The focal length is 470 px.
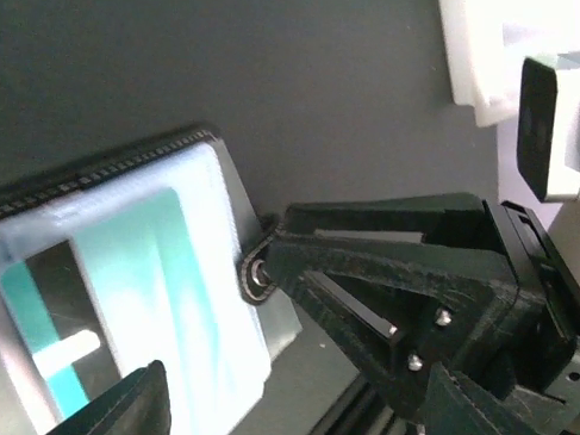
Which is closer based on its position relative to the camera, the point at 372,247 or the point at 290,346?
the point at 372,247

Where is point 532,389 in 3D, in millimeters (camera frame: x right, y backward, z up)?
(69, -130, -49)

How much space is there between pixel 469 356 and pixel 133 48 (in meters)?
0.139

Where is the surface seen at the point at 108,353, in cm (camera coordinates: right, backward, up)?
(-4.8, -12.4, -3.6)

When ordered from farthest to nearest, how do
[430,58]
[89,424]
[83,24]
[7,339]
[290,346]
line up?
[430,58] → [290,346] → [83,24] → [7,339] → [89,424]

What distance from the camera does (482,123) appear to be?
38.4 cm

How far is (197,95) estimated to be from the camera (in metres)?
0.162

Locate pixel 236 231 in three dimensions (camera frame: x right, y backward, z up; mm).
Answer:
(-19, -169, -5)

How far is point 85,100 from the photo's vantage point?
128 millimetres

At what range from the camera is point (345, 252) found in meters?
0.153

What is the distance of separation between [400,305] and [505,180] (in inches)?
20.00

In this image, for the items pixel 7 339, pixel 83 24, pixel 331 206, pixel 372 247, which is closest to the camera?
pixel 7 339

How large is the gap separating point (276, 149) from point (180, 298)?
82 millimetres

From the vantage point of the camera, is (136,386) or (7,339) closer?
(136,386)

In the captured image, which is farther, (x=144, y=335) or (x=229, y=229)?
(x=229, y=229)

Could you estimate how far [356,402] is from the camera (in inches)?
10.63

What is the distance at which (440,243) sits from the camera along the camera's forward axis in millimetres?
184

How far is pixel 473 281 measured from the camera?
13.6 cm

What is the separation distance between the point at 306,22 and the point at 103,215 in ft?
0.463

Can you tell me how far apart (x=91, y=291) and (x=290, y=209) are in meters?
0.088

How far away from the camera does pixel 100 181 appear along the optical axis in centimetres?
13.1

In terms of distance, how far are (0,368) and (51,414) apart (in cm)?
1.8

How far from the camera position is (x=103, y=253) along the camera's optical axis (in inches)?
4.79
